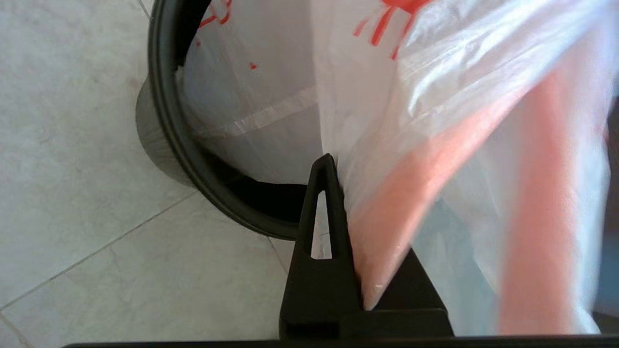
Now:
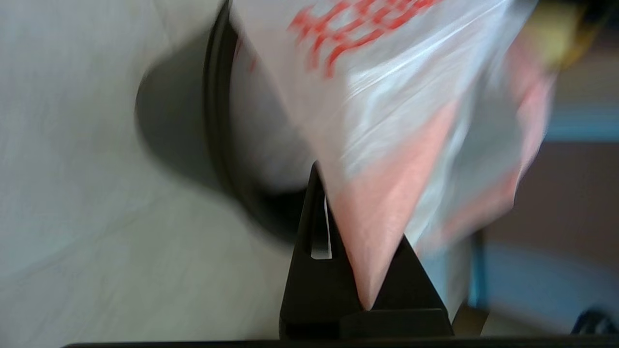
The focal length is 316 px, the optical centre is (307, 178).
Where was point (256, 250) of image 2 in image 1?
[271, 251]
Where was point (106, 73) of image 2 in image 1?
[104, 90]
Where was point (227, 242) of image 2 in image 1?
[240, 244]
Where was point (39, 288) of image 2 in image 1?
[61, 297]
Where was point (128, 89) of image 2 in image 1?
[127, 102]
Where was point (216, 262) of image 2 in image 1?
[231, 265]
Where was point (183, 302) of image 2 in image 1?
[201, 306]
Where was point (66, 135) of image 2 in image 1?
[73, 151]
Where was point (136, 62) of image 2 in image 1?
[132, 76]
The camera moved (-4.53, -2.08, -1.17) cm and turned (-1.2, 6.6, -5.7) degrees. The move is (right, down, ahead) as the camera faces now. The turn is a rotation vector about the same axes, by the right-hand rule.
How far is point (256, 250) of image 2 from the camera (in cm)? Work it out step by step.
Same point in image 1: (271, 251)
Lens distortion: small
Without the rotation = (271, 251) rotated by (1.2, -6.6, 5.7) degrees = (227, 240)
Disparity in x = 227 - 256 = -29 px
Pixels from centre = 227 - 307 = -80 px
Depth = (focal length * move right - pixels from centre * move ahead) / disparity = (316 * (-4.53) - (-80) * (-1.17)) / (-29) = (-1431.48 - 93.6) / (-29) = -1525.08 / (-29) = 52.6 cm
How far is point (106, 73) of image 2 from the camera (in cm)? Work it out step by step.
Same point in image 1: (104, 90)
Lens distortion: small
Without the rotation = (104, 90) rotated by (1.2, -6.6, 5.7) degrees = (58, 51)
Disparity in x = 58 - 106 = -48 px
Pixels from centre = 58 - 307 = -249 px
Depth = (focal length * move right - pixels from centre * move ahead) / disparity = (316 * (-4.53) - (-249) * (-1.17)) / (-48) = (-1431.48 - 291.33) / (-48) = -1722.81 / (-48) = 35.9 cm
